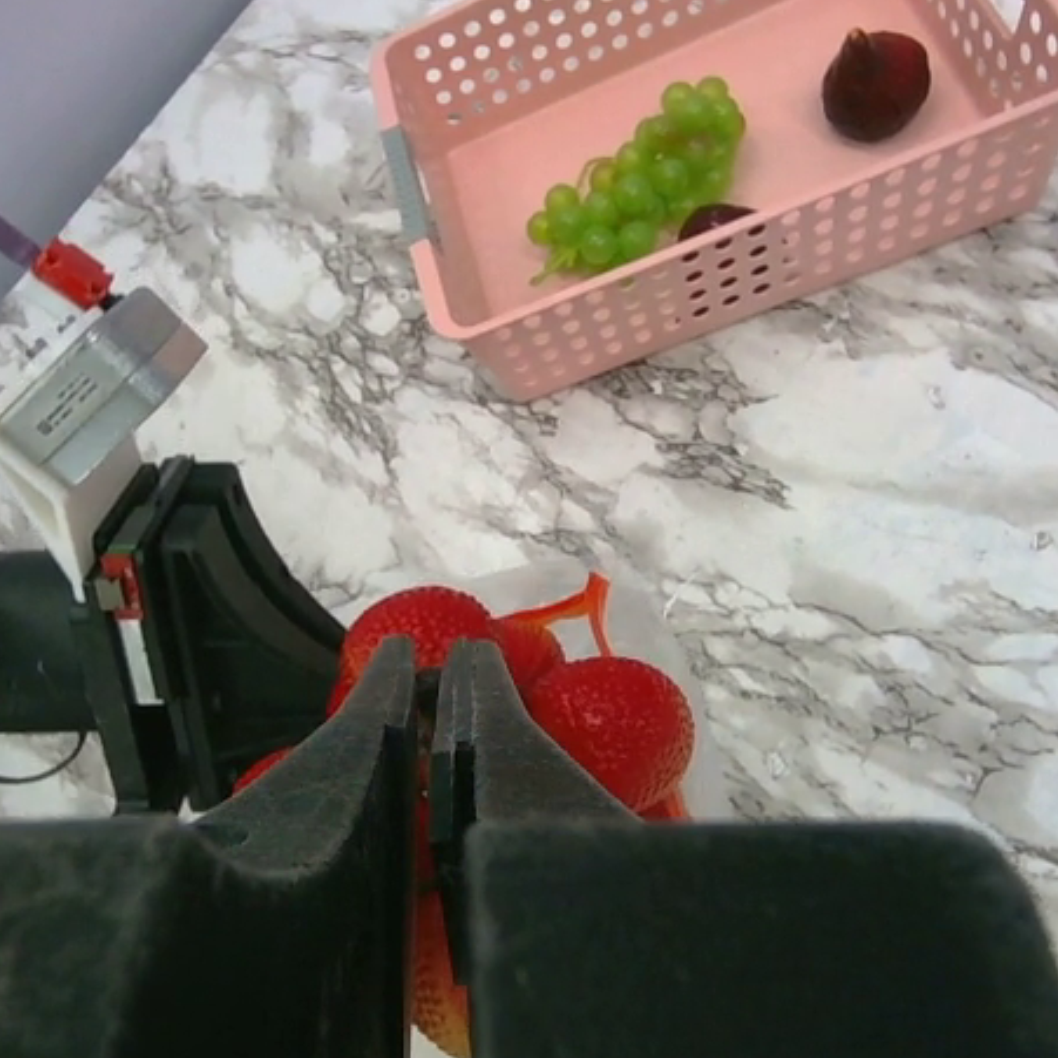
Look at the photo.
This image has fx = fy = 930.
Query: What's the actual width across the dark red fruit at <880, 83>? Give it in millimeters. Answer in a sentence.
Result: Width-wise, the dark red fruit at <880, 83> comes in at 50 mm.
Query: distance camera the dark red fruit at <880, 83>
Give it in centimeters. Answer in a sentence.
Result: The camera sees the dark red fruit at <880, 83> at a depth of 44.3 cm.
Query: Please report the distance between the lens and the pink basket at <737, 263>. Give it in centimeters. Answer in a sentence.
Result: In this image, the depth of the pink basket at <737, 263> is roughly 41.4 cm.
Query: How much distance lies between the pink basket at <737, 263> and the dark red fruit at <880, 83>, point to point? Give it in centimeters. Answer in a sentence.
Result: The estimated distance from the dark red fruit at <880, 83> to the pink basket at <737, 263> is 12.8 cm.
